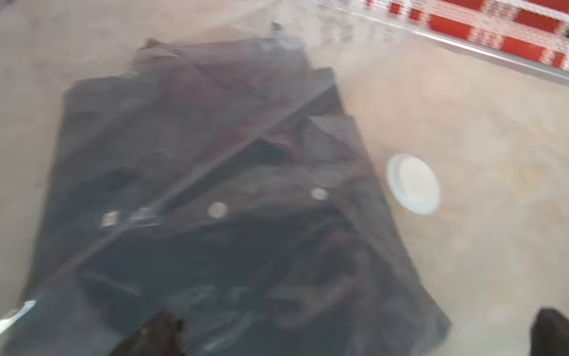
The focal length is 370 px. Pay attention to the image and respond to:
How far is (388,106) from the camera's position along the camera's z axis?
38.8 cm

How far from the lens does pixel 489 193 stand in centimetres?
33.9

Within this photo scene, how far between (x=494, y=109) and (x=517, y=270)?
183 mm

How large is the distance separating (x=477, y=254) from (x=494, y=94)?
0.679 ft

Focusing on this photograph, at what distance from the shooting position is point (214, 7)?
45.3 cm

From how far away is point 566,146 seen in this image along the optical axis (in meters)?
0.373

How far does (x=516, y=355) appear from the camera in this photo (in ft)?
0.891

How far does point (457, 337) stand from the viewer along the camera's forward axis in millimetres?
277

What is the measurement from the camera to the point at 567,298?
0.957 ft

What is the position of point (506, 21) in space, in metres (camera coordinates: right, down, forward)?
(0.314, -0.207, 0.451)

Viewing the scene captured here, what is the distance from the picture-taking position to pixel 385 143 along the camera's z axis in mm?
362

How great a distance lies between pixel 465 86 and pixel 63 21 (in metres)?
0.459

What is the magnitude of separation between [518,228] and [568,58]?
31.8cm

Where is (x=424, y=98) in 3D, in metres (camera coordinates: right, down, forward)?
(0.163, -0.087, 0.398)

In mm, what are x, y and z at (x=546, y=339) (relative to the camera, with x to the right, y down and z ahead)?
(63, 37, 85)

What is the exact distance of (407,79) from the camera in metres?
0.413

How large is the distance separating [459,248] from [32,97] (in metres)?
0.400

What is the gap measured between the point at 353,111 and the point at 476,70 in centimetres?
18.8
